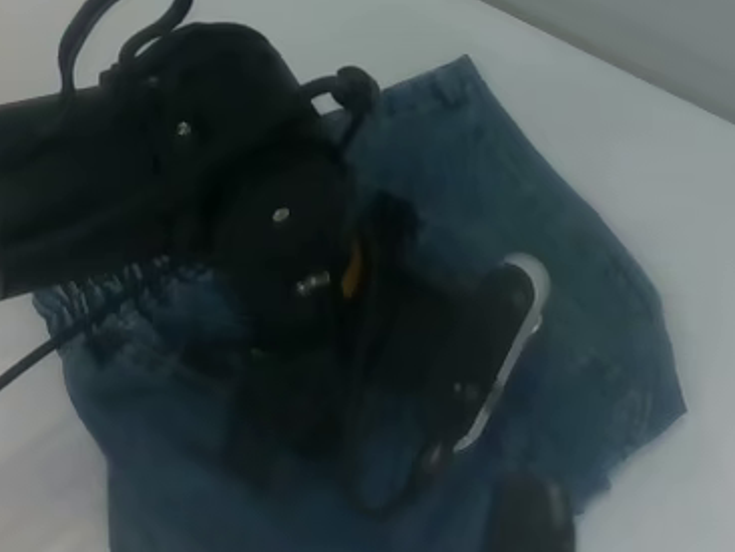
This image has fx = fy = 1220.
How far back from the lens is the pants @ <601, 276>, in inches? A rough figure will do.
The depth is 26in.
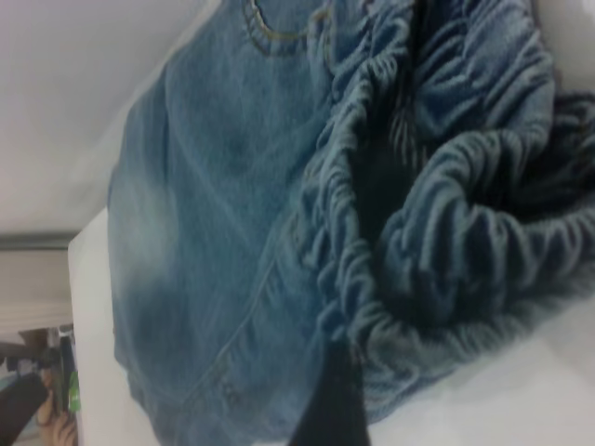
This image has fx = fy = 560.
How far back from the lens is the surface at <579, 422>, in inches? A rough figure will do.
The depth is 7in.
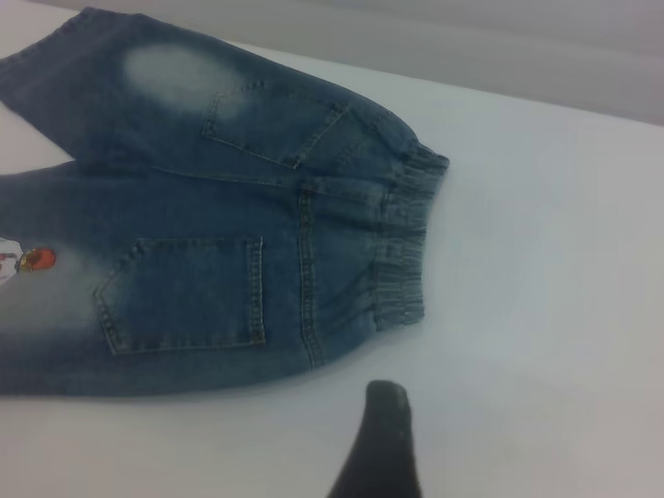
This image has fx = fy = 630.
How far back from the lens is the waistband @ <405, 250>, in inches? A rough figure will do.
The depth is 22in.
